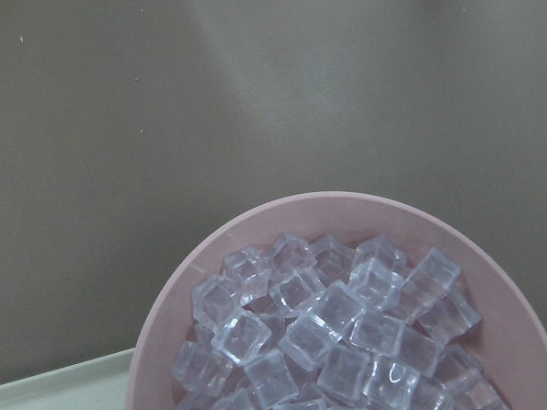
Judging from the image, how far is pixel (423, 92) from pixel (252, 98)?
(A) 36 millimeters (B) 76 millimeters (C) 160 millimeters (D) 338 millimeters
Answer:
C
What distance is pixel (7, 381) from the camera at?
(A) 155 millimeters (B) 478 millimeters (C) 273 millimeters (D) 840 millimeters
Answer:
C
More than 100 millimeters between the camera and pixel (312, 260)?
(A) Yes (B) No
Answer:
A
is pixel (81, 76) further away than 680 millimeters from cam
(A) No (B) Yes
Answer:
A
